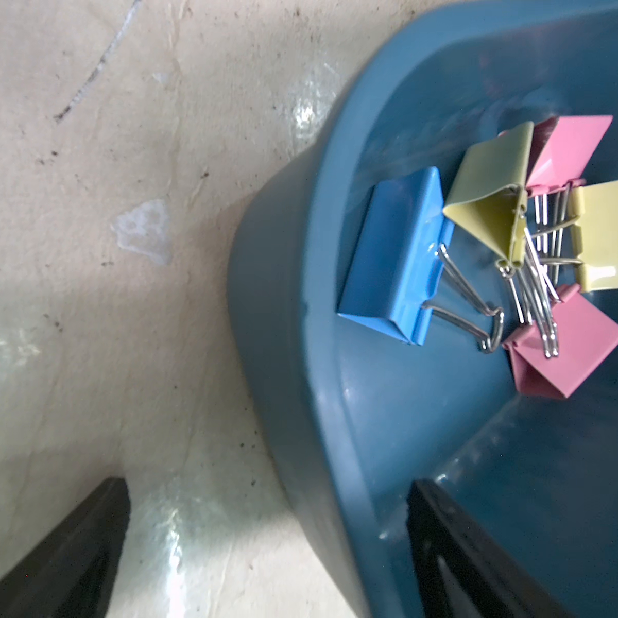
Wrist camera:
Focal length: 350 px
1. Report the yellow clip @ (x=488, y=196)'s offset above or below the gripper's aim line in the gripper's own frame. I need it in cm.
Up 6.4cm.
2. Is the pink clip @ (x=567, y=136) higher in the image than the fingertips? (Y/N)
Y.
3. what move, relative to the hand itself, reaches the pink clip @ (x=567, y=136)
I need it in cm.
Right 12.5cm, up 8.1cm and forward 10.2cm.
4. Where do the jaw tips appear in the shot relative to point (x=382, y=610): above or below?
Above.
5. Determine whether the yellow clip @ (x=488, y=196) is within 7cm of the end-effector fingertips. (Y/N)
N.
